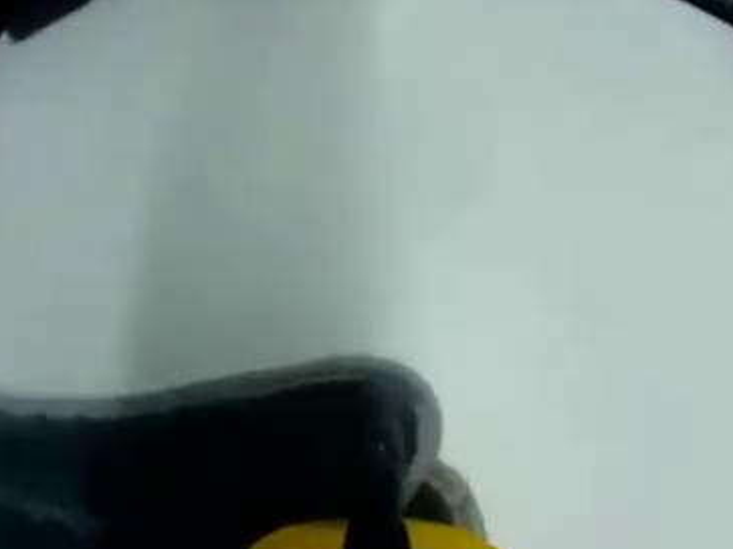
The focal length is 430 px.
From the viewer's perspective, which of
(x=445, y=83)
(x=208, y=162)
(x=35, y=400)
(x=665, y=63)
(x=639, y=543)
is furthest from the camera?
(x=665, y=63)

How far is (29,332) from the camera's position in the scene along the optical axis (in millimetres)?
143

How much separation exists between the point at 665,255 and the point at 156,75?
0.29 meters

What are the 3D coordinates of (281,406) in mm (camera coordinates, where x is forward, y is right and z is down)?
(134, -28, 43)

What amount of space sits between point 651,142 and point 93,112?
0.32 metres

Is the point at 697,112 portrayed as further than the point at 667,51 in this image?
No

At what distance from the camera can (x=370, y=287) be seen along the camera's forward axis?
0.507 ft

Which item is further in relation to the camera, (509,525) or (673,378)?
(673,378)

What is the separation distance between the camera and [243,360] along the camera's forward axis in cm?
14.1

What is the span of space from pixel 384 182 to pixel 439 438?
10.4 cm

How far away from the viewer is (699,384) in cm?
14.0

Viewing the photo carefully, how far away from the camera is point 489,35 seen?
0.23 metres

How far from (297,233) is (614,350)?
0.13m

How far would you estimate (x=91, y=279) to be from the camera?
0.505 ft

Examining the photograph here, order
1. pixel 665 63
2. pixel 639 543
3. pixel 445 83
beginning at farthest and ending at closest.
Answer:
pixel 665 63 > pixel 445 83 > pixel 639 543

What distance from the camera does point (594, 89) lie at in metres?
0.22

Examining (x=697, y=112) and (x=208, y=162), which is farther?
(x=697, y=112)

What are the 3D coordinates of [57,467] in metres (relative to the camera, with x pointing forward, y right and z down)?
(0.129, -0.129, 0.075)

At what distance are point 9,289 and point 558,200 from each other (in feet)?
0.85

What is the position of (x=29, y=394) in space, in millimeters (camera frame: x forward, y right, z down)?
(132, -141, 45)

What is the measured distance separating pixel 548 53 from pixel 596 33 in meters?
0.08

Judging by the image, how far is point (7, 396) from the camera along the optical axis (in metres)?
0.13

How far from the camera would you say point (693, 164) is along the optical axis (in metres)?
0.20
